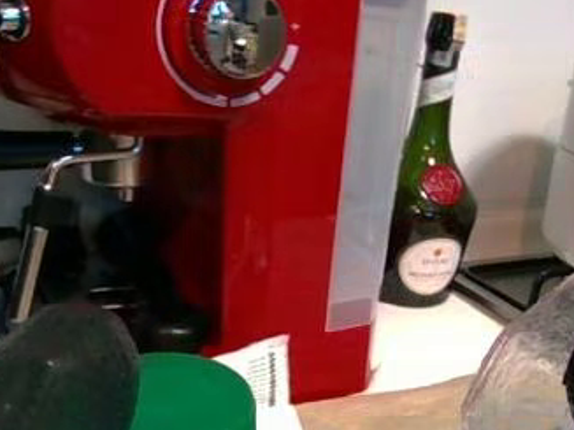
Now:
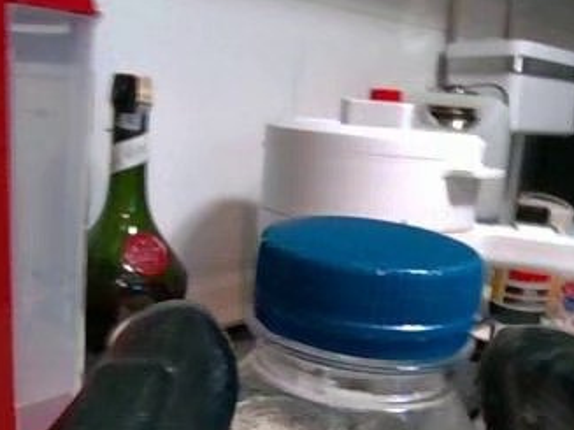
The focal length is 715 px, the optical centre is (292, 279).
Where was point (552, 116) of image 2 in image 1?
out of view
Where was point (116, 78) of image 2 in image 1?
[433, 17]
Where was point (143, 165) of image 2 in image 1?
[448, 101]
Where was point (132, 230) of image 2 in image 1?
[431, 161]
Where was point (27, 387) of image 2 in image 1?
[339, 289]
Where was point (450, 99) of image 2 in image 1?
out of view
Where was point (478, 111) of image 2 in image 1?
out of view
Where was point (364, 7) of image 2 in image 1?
out of view
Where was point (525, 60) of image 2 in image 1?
out of view
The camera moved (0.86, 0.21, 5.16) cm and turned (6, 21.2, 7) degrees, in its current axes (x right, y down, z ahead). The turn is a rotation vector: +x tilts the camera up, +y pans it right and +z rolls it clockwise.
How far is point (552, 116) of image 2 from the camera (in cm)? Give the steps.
Same point in image 1: out of view, so can't triangulate
Depth ≈ 101.2 cm
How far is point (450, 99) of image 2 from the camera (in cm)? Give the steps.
Same point in image 1: out of view, so can't triangulate
Depth ≈ 79.3 cm
